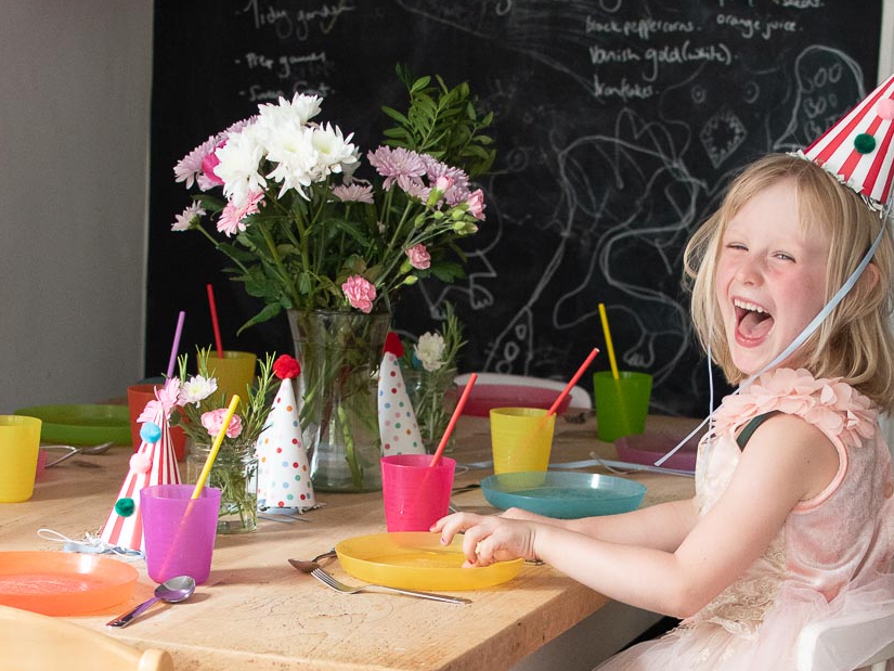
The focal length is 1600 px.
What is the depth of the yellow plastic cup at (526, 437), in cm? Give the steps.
Endpoints: (522, 408), (522, 472)
Real span ≈ 8.3 cm
Span in pixels = 472 - 408 = 64 px
Distance from the camera = focal length · real span / span in pixels = 1600 · 8.3 / 64 = 207.5 cm
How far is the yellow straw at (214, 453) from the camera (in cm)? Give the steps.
Endpoints: (237, 395), (193, 502)
Real span ≈ 12.1 cm
Span in pixels = √((237 - 193)² + (502 - 395)²) = 116 px
Distance from the camera = focal length · real span / span in pixels = 1600 · 12.1 / 116 = 166.9 cm
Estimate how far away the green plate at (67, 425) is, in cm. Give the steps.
Endpoints: (17, 413), (128, 410)
Real span ≈ 16.1 cm
Span in pixels = √((128 - 17)² + (413 - 410)²) = 111 px
Distance from the camera = focal length · real span / span in pixels = 1600 · 16.1 / 111 = 232.1 cm
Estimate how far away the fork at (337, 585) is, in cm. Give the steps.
Endpoints: (288, 561), (469, 601)
Real span ≈ 18.4 cm
Span in pixels = √((469 - 288)² + (601 - 561)²) = 185 px
Distance from the camera = focal length · real span / span in pixels = 1600 · 18.4 / 185 = 159.1 cm
